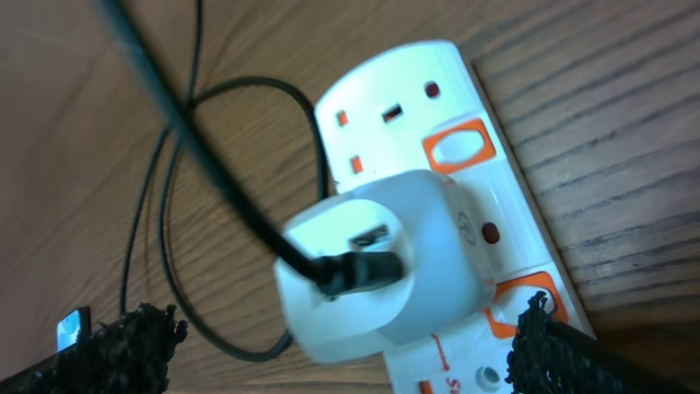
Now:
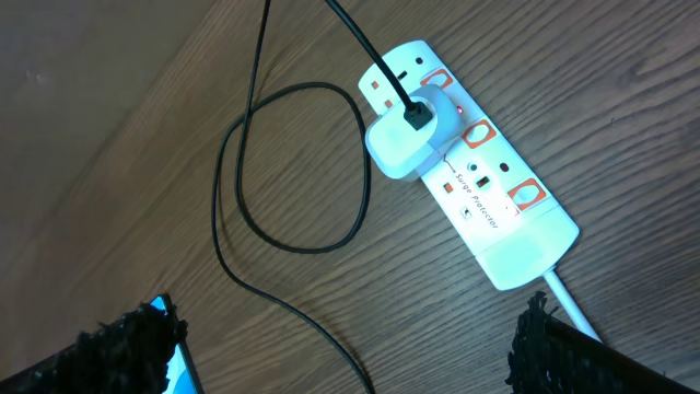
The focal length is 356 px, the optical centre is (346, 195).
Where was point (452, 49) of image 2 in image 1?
[519, 71]
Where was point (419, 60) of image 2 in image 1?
[433, 90]
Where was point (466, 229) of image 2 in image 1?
out of view
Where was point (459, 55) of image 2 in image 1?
[532, 85]
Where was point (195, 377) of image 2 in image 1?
out of view
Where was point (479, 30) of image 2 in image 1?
[590, 38]
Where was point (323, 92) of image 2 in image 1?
[283, 98]
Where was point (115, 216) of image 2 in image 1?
[65, 189]
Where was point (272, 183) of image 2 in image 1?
[201, 219]
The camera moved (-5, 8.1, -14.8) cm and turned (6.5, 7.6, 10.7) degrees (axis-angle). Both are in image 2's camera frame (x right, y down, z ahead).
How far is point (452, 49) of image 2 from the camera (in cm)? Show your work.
Same point in image 1: (519, 71)
Lens distortion: small
Corrected for the turn = (519, 71) rotated by (-6.5, -7.6, -10.7) degrees = (439, 96)
Shift in y = 96 - 49 = 47 px
Pixels from centre = 96 - 195 = -99 px
Depth = (focal length * move down - pixels from centre * move ahead) / shift = (356 * 8.1 - (-99) * (-14.8)) / 47 = (2883.6 - 1465.2) / 47 = 1418.4 / 47 = 30.2 cm
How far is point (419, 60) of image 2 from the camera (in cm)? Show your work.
Same point in image 1: (433, 90)
Lens distortion: small
Corrected for the turn = (433, 90) rotated by (-6.5, -7.6, -10.7) degrees = (367, 125)
Shift in y = 125 - 60 = 65 px
Pixels from centre = 125 - 195 = -70 px
Depth = (focal length * move down - pixels from centre * move ahead) / shift = (356 * 8.1 - (-70) * (-14.8)) / 65 = (2883.6 - 1036) / 65 = 1847.6 / 65 = 28.4 cm
